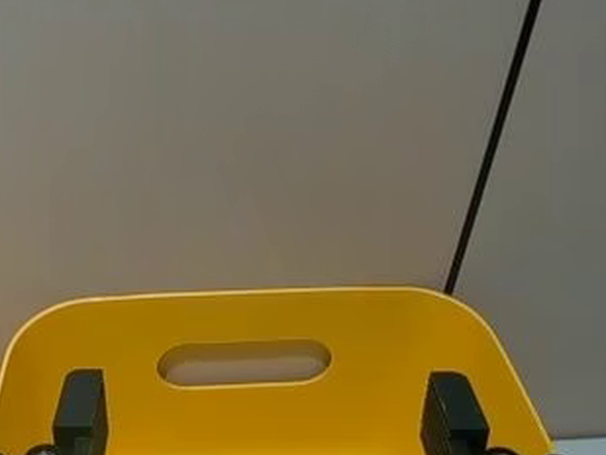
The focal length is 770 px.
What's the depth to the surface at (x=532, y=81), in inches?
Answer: 11.4in
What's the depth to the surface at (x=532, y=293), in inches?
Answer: 14.3in
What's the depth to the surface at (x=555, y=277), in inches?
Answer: 14.1in
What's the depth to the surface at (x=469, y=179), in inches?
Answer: 12.4in
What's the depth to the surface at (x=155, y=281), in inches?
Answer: 12.7in
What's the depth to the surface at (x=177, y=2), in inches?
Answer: 9.7in
